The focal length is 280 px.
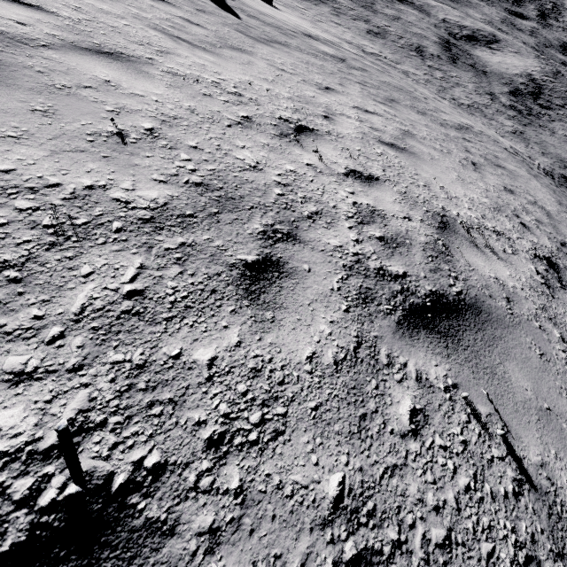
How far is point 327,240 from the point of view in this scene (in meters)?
2.14

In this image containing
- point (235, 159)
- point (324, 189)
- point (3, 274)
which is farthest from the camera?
point (324, 189)

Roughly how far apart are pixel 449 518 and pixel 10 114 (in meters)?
3.14

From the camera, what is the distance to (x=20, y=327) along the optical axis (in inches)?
40.7

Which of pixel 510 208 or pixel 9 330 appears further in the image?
pixel 510 208

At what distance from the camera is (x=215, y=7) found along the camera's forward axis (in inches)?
355

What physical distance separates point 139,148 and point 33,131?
0.57 meters

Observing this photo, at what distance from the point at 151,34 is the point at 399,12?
216ft

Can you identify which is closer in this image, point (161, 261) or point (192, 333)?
point (192, 333)

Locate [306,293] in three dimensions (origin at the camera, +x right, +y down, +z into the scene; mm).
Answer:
(135, 61, 1699)

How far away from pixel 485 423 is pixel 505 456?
0.17m

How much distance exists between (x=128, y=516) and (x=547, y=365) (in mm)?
2999

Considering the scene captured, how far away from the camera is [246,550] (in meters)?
0.89

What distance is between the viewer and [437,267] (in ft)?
8.30

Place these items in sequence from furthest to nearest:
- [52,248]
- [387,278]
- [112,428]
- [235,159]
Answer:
[235,159]
[387,278]
[52,248]
[112,428]

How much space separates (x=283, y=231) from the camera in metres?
2.01

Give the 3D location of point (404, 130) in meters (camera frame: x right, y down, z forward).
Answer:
(2.82, -3.57, 6.62)

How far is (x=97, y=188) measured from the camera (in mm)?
1599

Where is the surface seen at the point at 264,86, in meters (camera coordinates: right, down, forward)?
(-0.31, -3.23, 4.64)

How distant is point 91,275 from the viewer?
1260 mm

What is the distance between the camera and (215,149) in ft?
7.82

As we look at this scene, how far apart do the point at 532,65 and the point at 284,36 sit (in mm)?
80009

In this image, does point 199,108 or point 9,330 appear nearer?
point 9,330
